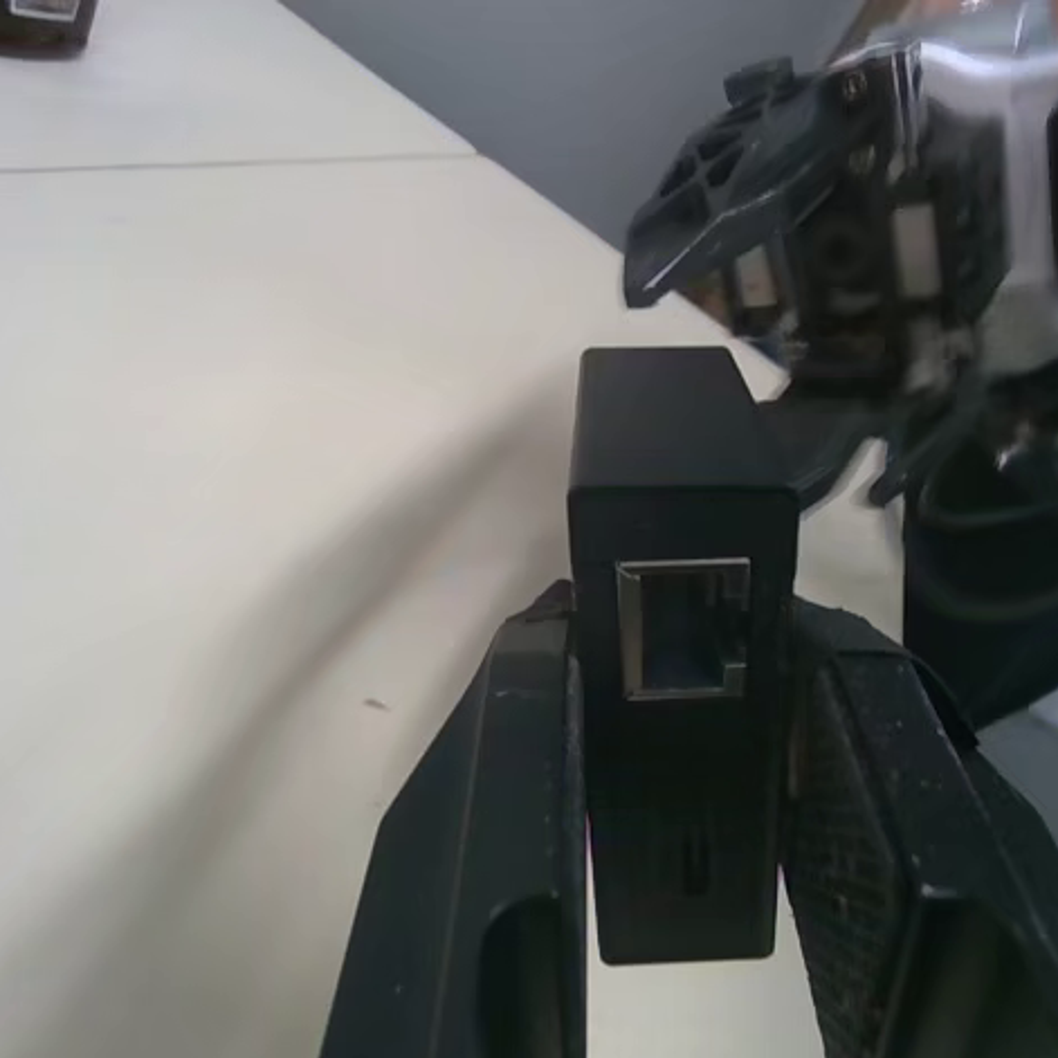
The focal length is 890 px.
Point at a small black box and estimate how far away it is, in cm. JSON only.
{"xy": [679, 495], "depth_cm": 7.7}
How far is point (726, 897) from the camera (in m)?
0.090
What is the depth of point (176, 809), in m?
0.172
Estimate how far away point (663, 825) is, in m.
0.088
